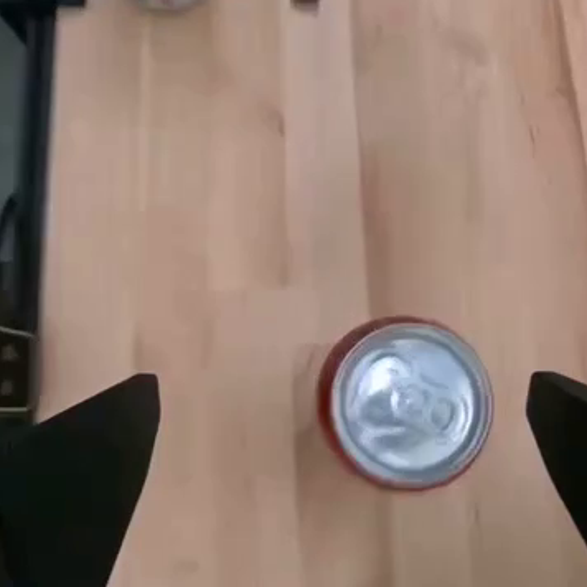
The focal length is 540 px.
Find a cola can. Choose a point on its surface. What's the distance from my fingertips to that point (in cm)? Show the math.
Where the fingertips would meet: at (350, 391), depth ≈ 10.9 cm
Cola can: at (404, 381), depth ≈ 17.9 cm
Ahead = object depth - fingertip depth = 17.9 - 10.9 = 7.0 cm
Right of the fingertips ≈ 2.5 cm
Down from the fingertips ≈ 0.9 cm
Total distance = sqrt(ahead^2 + right^2 + down^2) = sqrt(7.0^2 + 2.5^2 + 0.9^2) = 7.5 cm
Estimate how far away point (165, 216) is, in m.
0.33
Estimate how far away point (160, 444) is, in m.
0.30
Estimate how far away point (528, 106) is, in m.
0.33
